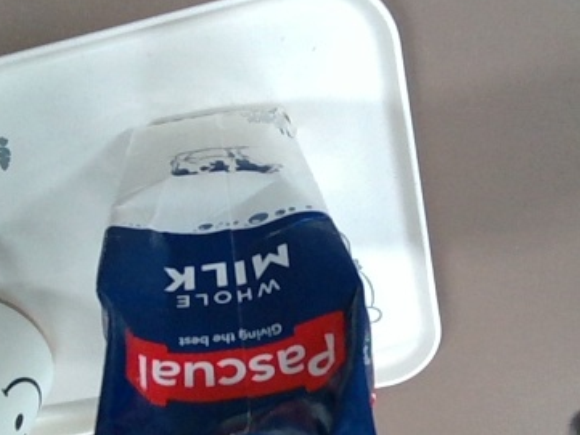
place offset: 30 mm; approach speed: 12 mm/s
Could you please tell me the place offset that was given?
It is 30 mm.
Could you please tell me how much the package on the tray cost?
I'm sorry, but the price can't be told from this photo.
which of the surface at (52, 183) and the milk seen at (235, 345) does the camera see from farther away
surface at (52, 183)
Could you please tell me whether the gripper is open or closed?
I'm afraid I can't tell, as the gripper's fingers aren't clearly visible in this photo.
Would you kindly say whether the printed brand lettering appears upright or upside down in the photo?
The brand lettering appears upside down in the photo.
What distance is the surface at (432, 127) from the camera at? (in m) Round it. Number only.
0.30
